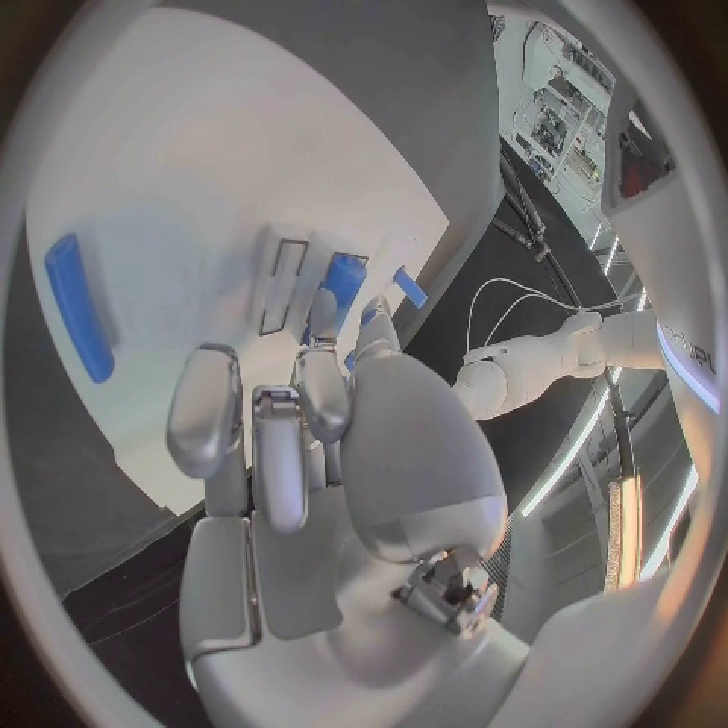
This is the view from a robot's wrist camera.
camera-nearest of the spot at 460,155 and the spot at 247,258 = The spot at 247,258
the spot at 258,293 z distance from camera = 0.11 meters
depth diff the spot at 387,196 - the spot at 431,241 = -0.12 meters
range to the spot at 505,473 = 0.88 meters
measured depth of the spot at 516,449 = 0.85 meters
